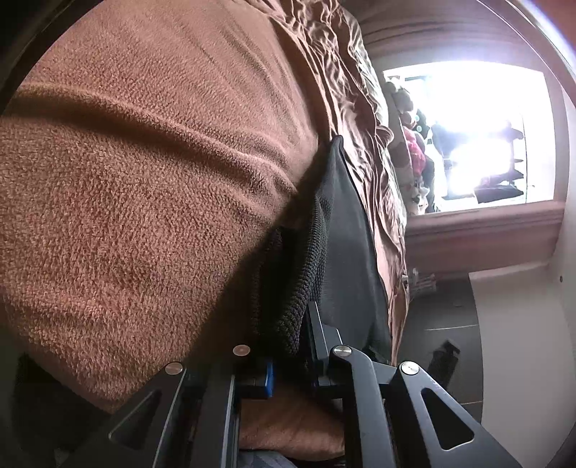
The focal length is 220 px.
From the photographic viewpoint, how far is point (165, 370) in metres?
0.061

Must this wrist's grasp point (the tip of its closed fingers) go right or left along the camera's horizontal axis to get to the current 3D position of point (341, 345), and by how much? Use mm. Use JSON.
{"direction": "right", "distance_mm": 21}

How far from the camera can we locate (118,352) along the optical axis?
6.0 cm

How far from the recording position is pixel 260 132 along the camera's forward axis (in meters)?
0.158

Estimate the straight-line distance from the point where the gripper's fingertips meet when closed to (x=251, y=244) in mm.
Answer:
45

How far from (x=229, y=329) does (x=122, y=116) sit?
0.123 metres

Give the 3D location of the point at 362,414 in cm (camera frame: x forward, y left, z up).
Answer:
(4.5, -2.0, -4.4)

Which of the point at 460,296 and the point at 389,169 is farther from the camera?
the point at 460,296

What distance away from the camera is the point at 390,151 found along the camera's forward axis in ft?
4.679

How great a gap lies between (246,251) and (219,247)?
21 millimetres

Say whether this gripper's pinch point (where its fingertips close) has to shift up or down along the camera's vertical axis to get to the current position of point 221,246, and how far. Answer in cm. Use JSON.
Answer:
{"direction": "up", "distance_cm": 3.7}

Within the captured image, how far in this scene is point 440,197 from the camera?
200.1 centimetres

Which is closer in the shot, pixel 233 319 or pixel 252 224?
pixel 233 319

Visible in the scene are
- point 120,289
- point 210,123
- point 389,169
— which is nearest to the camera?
point 120,289

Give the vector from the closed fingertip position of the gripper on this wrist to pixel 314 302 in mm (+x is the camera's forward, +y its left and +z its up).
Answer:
(-20, -13, 8)

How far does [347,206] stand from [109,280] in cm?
24.5

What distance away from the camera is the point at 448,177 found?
5.867 ft

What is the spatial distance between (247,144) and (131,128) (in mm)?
88

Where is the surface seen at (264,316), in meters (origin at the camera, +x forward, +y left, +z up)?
(0.102, 0.012, -0.032)

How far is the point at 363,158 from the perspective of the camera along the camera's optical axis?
56.3cm

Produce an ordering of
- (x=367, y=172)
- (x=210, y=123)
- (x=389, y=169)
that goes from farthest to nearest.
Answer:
(x=389, y=169) > (x=367, y=172) > (x=210, y=123)

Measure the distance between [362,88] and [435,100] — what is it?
4.765 ft

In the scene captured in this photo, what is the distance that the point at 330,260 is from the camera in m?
0.200

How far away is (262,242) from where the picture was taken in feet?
0.485

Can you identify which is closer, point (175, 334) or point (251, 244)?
point (175, 334)

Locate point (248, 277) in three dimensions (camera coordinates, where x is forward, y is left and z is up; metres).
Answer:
(0.132, 0.024, -0.017)

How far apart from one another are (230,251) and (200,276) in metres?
0.025
